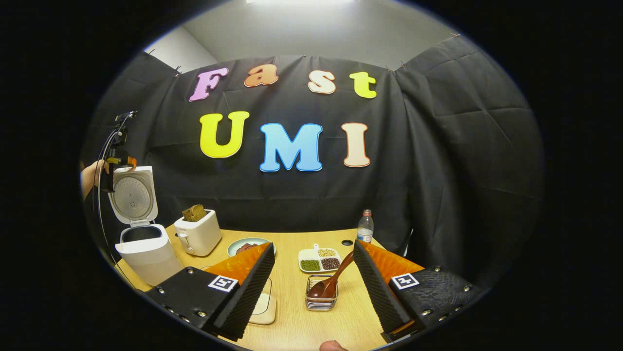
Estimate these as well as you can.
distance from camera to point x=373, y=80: 890 millimeters
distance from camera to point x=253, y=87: 798 millimeters
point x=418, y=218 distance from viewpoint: 747 millimeters
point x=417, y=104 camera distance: 786 millimeters
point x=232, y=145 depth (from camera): 808 millimeters
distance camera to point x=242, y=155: 827 millimeters
